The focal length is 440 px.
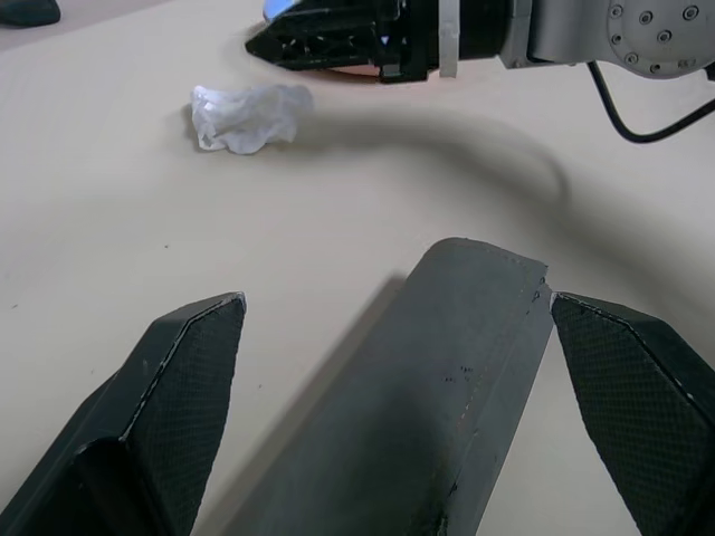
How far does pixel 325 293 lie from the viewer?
0.209 m

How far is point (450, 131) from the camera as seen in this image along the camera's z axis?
1.087 ft

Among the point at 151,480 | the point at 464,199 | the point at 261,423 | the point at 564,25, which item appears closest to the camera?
the point at 151,480

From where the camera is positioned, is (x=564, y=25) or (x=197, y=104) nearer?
(x=564, y=25)

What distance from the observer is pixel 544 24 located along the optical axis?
218 mm

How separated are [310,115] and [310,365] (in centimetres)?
21.6

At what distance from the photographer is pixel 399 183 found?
276 millimetres

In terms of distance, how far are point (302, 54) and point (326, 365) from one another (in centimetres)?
17.5

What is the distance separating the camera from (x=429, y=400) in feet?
0.459

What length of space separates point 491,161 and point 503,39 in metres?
0.089

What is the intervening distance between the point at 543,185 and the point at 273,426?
0.230 metres

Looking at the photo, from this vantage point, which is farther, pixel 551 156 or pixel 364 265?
pixel 551 156

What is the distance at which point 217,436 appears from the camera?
0.085m

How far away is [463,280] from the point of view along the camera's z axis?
17.8 centimetres

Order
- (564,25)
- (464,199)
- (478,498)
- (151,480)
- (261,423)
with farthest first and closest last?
1. (464,199)
2. (564,25)
3. (261,423)
4. (478,498)
5. (151,480)

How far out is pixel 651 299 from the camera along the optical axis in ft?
0.732

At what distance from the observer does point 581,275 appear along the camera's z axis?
23.1cm

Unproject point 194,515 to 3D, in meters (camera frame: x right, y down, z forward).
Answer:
(-0.027, 0.041, 0.073)

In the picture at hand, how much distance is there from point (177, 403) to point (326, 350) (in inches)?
4.69

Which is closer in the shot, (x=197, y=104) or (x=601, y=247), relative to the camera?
(x=601, y=247)

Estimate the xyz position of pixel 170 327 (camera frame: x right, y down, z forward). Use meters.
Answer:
(-0.032, 0.010, 0.075)

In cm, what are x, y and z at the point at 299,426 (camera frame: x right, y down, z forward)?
(-2.1, 5.7, 16.0)

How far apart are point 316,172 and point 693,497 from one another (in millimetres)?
248
